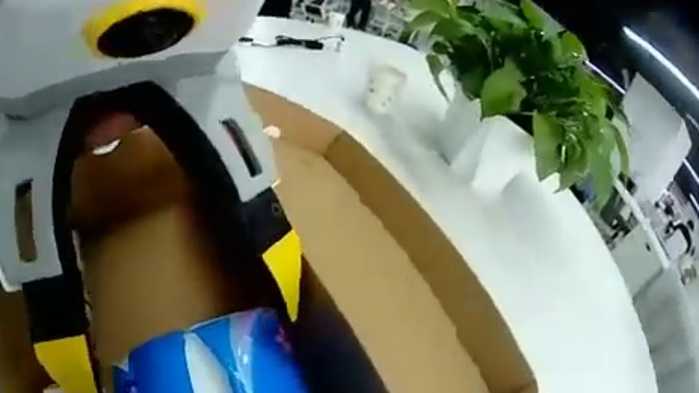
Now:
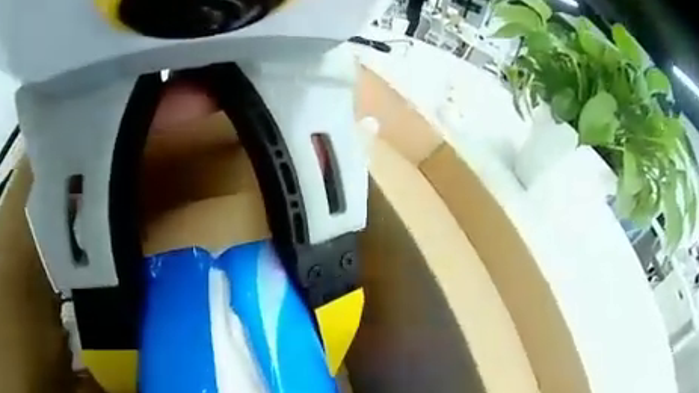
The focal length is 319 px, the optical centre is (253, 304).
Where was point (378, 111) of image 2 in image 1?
[276, 117]
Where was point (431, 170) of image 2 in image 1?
[333, 156]
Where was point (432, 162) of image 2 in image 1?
[334, 150]
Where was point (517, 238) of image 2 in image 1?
[409, 203]
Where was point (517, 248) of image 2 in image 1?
[409, 212]
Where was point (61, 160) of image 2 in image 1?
moved
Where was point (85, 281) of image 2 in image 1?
moved
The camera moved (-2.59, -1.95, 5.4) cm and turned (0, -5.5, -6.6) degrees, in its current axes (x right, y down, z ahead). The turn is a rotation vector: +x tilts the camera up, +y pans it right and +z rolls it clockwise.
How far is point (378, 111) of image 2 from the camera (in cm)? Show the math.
In image 1: (276, 117)
Lens distortion: too large to triangulate
Depth ≈ 17.7 cm
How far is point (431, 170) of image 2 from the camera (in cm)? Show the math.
In image 1: (333, 156)
Lens distortion: too large to triangulate
Depth ≈ 22.3 cm
